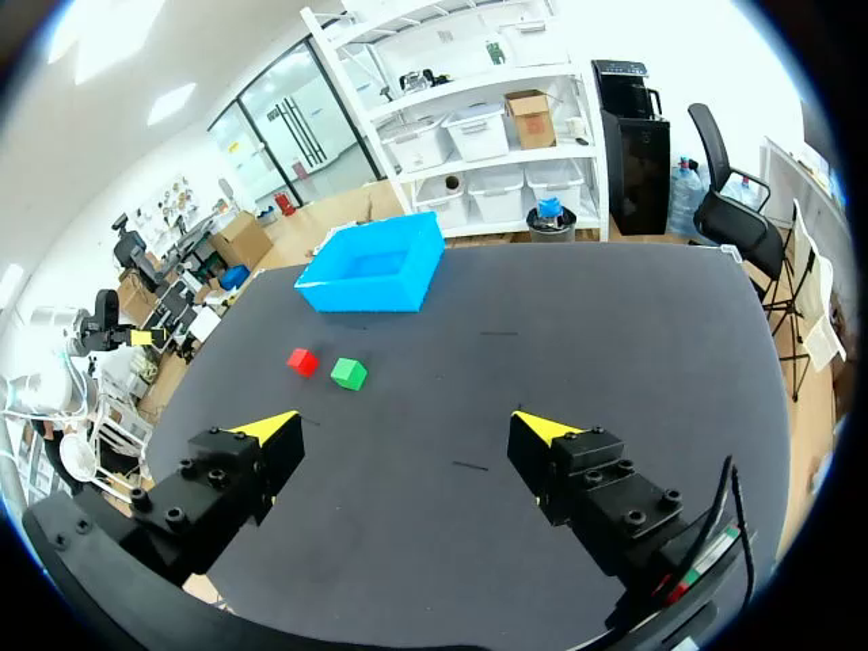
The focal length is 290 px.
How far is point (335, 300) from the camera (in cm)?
46.2
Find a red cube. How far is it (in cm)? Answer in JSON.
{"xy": [303, 362], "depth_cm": 39.9}
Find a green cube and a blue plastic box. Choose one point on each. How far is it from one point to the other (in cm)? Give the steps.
Green cube: at (347, 372), depth ~ 34.8 cm
Blue plastic box: at (375, 267), depth ~ 53.8 cm
Difference across the image ~ 16.3 cm
Depth difference = 53.8 - 34.8 = 19.0 cm
Straight-line distance = sqrt(difference across the image**2 + depth difference**2) = sqrt(16.3**2 + 19.0**2) = 25.0 cm
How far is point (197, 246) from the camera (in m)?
2.963
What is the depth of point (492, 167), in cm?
141.3
